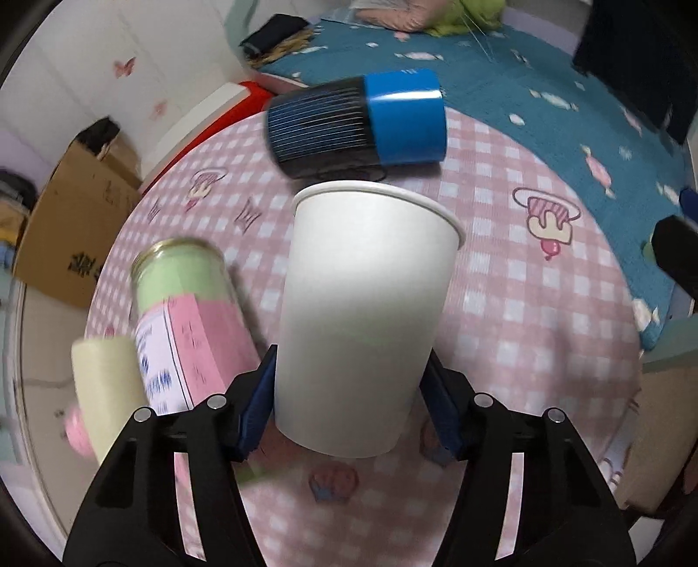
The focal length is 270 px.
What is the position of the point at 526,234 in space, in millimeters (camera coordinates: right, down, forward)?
(112, -29, 140)

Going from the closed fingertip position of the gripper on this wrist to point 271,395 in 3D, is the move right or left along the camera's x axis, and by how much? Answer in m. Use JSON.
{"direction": "left", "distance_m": 0.029}

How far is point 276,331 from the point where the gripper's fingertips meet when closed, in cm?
5.3

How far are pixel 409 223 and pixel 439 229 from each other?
1.2 centimetres

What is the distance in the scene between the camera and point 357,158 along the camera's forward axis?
14.6 centimetres

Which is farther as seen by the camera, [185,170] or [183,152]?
[183,152]

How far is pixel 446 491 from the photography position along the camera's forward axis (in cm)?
10.5

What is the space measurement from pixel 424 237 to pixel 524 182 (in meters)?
0.137

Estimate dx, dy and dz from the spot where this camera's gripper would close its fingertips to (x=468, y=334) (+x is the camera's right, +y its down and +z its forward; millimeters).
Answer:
(65, -6, 1)

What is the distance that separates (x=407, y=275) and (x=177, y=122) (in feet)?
5.221

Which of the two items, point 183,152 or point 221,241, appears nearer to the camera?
point 221,241

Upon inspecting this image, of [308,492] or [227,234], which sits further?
[227,234]

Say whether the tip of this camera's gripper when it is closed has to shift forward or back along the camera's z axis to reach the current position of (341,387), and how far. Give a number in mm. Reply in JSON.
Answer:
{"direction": "back", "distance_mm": 53}

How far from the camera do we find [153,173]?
3.004 feet

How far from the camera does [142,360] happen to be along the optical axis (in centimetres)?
9.7

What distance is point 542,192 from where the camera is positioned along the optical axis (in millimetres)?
145

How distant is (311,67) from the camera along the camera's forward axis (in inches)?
31.26

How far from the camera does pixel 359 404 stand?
78 millimetres

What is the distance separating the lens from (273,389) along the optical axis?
3.66 inches

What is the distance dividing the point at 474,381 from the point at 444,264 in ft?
0.255

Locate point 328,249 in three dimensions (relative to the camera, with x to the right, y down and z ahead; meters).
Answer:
(-0.006, -0.009, 0.080)

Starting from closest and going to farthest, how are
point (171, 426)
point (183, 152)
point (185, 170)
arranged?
point (171, 426) < point (185, 170) < point (183, 152)

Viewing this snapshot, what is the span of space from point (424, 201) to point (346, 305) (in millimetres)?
40

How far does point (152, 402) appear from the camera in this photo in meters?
0.087

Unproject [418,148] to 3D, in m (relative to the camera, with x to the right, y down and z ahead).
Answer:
(0.040, -0.075, 0.135)

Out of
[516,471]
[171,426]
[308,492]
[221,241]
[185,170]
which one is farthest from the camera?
[185,170]

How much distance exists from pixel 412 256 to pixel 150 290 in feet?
0.431
